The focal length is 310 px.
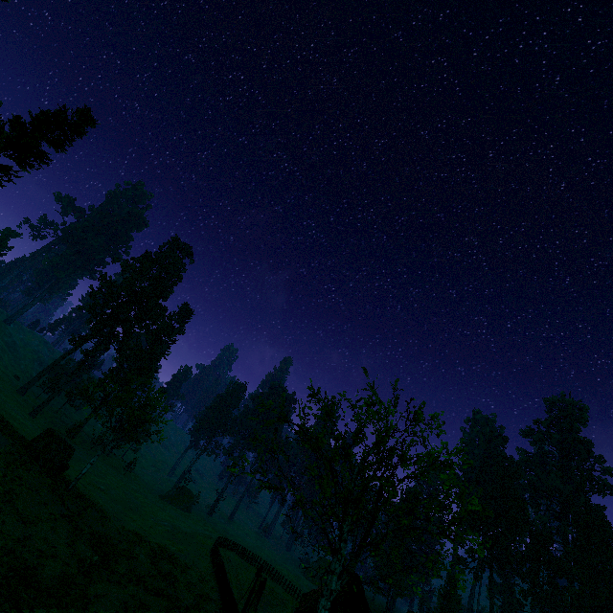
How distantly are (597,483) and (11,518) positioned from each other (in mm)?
100385

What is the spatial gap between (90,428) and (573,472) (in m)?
114

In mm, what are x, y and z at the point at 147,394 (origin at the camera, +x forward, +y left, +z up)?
(30453, 15750, -8708)

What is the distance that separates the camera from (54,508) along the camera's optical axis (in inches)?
837

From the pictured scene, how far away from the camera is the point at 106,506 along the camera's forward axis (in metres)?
33.2

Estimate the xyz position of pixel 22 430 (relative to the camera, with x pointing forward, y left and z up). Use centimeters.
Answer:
(2989, 2770, -1210)

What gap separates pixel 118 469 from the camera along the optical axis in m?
60.3

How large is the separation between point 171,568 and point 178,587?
11.6ft

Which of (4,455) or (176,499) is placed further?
(176,499)

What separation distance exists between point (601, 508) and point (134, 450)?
105 m

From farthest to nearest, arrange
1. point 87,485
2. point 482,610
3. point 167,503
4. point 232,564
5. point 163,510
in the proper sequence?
point 482,610, point 167,503, point 163,510, point 232,564, point 87,485

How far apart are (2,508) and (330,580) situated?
18653 millimetres

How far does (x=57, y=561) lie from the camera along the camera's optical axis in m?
16.5

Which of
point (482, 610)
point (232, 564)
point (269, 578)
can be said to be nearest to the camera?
point (232, 564)

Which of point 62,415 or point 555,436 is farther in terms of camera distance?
point 555,436

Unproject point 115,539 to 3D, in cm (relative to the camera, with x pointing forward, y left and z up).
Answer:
(2386, 1487, -1816)

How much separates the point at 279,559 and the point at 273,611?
34138 mm

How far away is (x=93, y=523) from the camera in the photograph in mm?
23797

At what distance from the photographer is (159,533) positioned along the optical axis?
35656mm

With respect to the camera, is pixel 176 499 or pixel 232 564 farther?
pixel 176 499

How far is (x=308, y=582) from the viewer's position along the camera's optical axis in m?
64.6

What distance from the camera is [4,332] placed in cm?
7375

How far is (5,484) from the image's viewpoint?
1903cm
